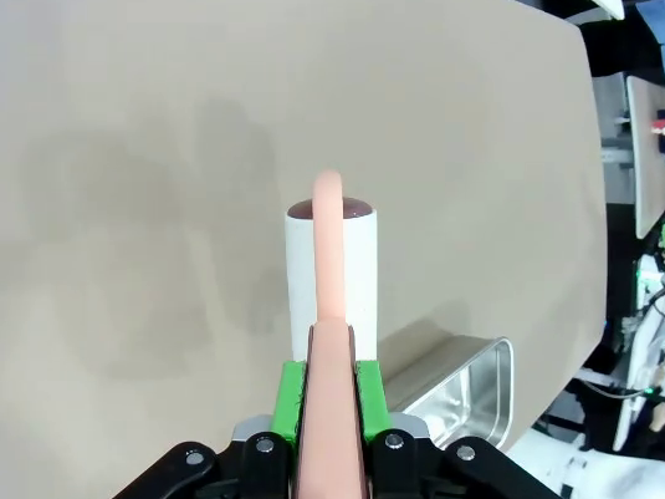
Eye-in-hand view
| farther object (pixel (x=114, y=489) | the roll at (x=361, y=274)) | pixel (x=114, y=489) |
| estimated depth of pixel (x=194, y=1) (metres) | 0.249 |
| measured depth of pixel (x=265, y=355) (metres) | 0.298 |
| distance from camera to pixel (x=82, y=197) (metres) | 0.218 |
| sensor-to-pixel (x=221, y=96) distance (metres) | 0.267 |
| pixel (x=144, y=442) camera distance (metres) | 0.244 |
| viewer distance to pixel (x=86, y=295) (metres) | 0.222 |
